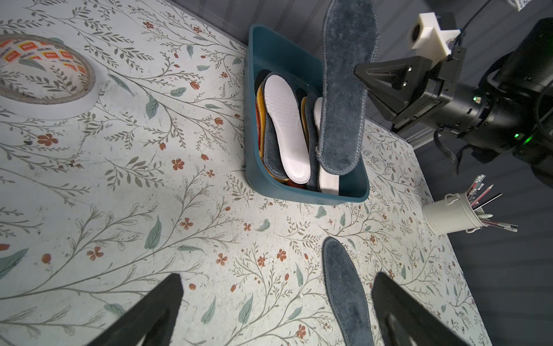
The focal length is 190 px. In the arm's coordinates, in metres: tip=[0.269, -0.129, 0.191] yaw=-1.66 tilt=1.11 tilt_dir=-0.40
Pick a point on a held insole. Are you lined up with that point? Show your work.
Held insole: pixel (344, 90)
Where the gripper would land if lowered straight down: (199, 293)
Offset right in the picture ≈ 0.108 m
Offset up in the picture ≈ 0.215 m
Picture right, in the arm's axes = (cos(yaw), sin(yaw)) = (cos(-1.66), sin(-1.66)) = (-0.089, -0.996)
Picture up, in the arm's axes = (-sin(yaw), cos(yaw)) = (0.996, -0.089)
Move = offset right * picture right + offset up * picture up = 0.108 * (-0.089, -0.996) + 0.215 * (0.996, -0.089) = (0.205, -0.127) m
Goal = tip + move = (0.269, -0.129) + (0.205, -0.127) = (0.474, -0.256) m
Length of the move = sqrt(0.205^2 + (-0.127)^2) = 0.241 m
Lined up (within 0.02 m)? 0.241 >= 0.02, so no
